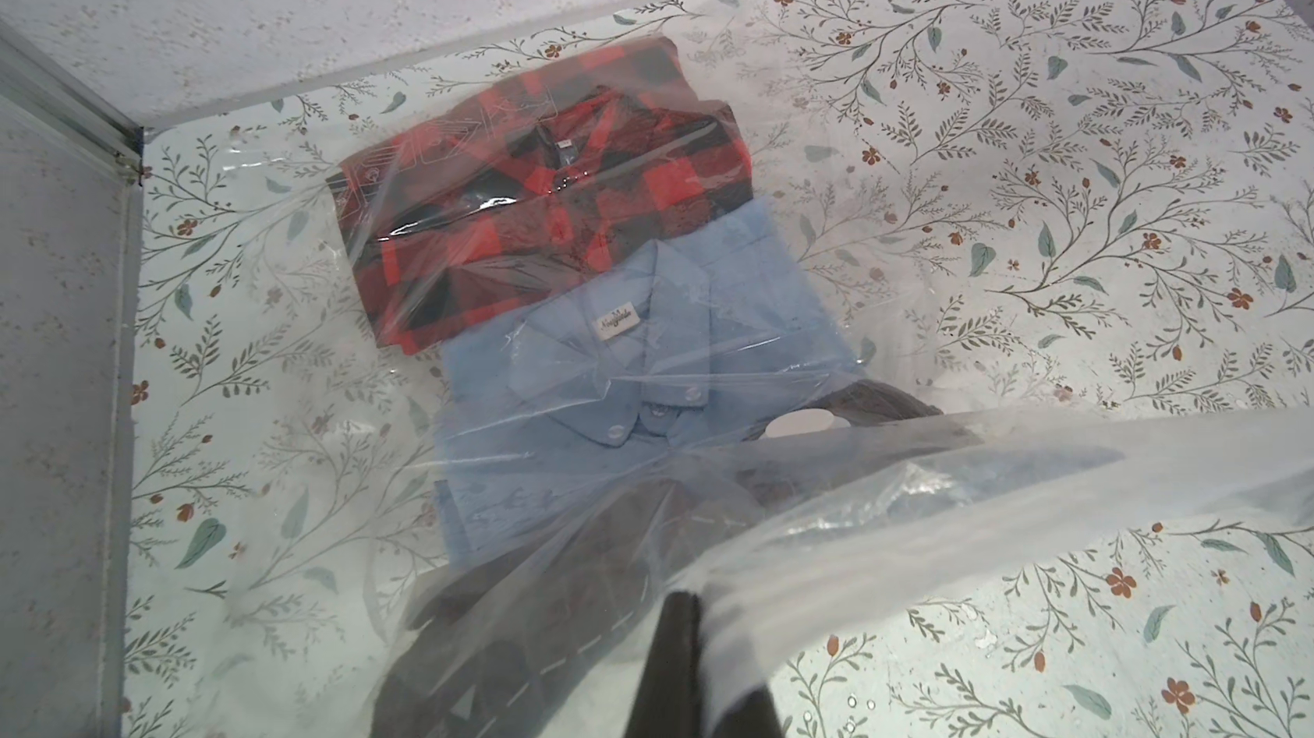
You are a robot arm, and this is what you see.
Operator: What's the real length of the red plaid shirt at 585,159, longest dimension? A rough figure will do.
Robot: 334 mm.
